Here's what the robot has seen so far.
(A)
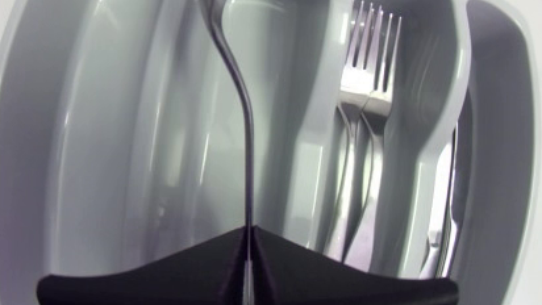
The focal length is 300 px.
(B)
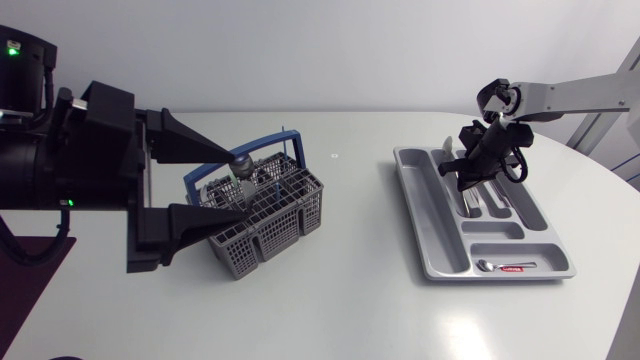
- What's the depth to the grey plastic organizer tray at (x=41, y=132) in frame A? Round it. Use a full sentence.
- As far as I can tell, the grey plastic organizer tray at (x=41, y=132) in frame A is 5 inches from the camera.
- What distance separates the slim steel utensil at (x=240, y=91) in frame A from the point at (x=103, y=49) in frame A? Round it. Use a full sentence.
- The real-world distance between the slim steel utensil at (x=240, y=91) in frame A and the point at (x=103, y=49) in frame A is approximately 3 inches.
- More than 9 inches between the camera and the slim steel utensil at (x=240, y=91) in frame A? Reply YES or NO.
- NO
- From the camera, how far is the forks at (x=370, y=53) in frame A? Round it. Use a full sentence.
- The forks at (x=370, y=53) in frame A appears at a camera distance of 6 inches.
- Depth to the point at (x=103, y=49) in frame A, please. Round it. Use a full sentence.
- Looking through the camera, the point at (x=103, y=49) in frame A is about 6 inches away.
